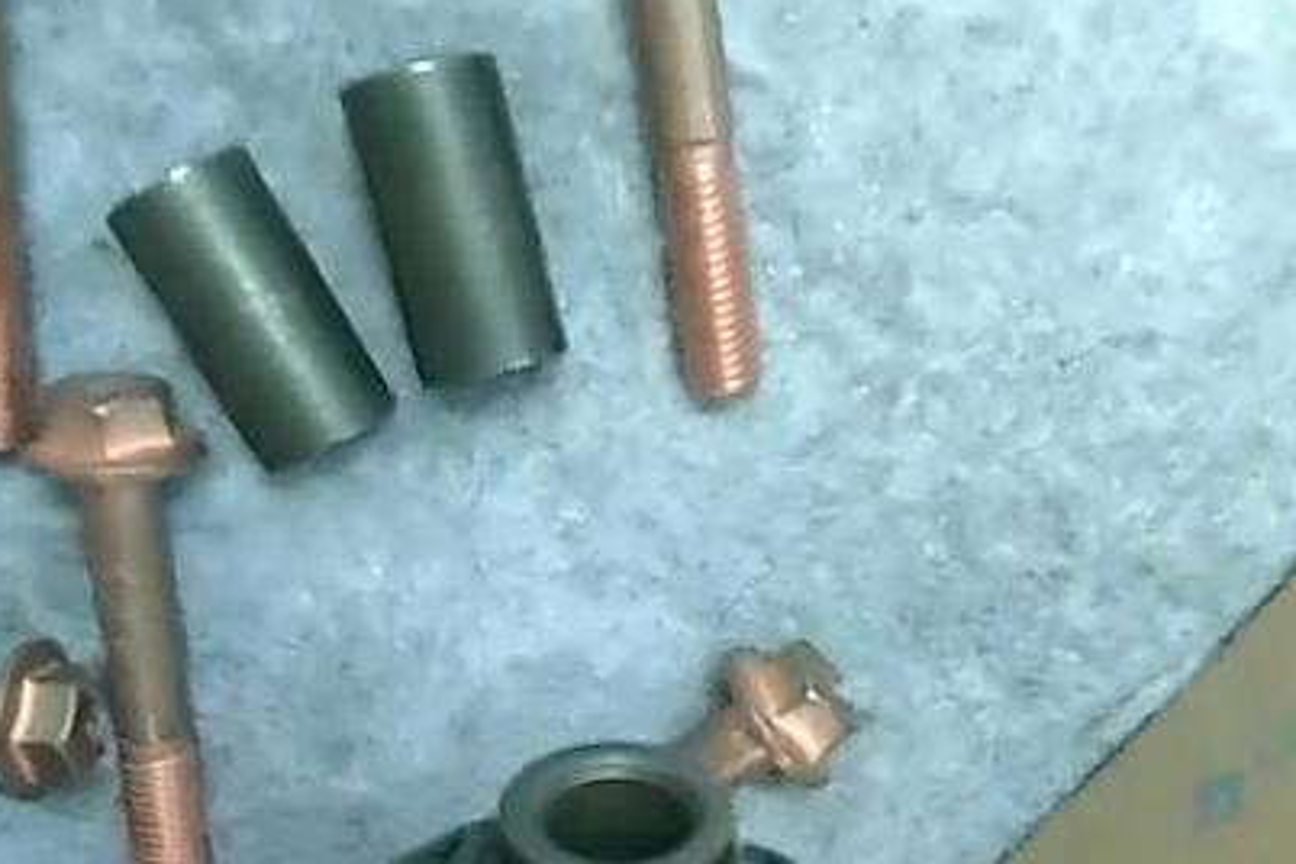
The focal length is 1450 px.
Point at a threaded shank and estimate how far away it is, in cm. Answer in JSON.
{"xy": [704, 204], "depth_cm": 16.4}
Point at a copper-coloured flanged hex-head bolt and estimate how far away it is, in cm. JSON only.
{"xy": [117, 443], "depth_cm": 16.6}
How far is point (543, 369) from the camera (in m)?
0.178
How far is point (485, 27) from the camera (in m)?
0.165
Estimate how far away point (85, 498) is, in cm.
17.0
